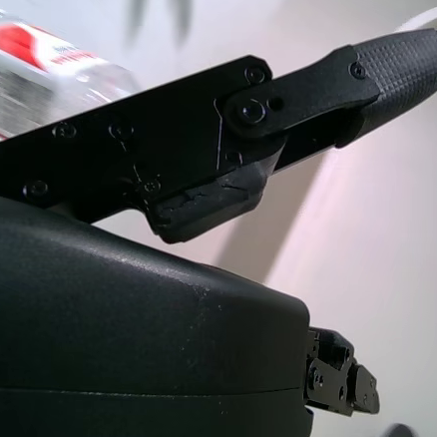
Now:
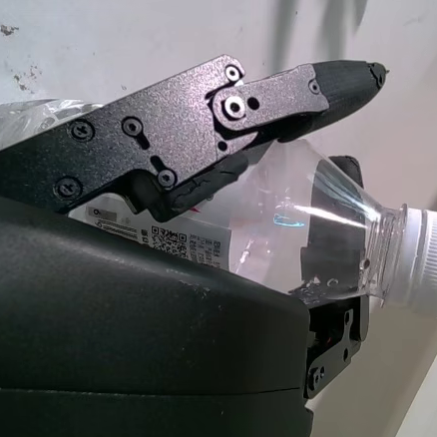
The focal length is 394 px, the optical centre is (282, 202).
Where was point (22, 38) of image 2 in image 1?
out of view
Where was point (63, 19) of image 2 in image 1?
out of view
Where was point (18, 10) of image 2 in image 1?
out of view
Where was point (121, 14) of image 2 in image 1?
out of view
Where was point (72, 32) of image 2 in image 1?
out of view
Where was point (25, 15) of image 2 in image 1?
out of view
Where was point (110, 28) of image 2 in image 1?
out of view
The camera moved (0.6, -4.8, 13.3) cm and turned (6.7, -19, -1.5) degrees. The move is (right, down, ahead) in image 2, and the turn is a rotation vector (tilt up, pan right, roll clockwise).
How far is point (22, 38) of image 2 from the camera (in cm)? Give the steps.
Same point in image 1: out of view, so can't triangulate
Depth by eye ≈ 14.8 cm
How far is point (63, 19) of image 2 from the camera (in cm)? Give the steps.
Same point in image 1: out of view, so can't triangulate
Depth by eye ≈ 15.8 cm
